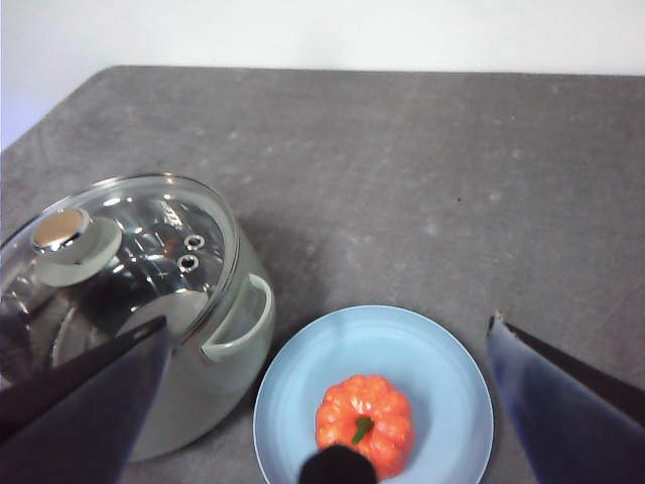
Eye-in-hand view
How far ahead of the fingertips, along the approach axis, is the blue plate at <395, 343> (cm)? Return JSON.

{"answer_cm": 25.7}

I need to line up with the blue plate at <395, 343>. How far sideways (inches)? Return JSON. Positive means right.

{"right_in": 2.5}

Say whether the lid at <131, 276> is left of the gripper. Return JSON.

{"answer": true}

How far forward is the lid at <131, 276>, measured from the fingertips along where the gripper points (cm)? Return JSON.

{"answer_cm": 33.4}

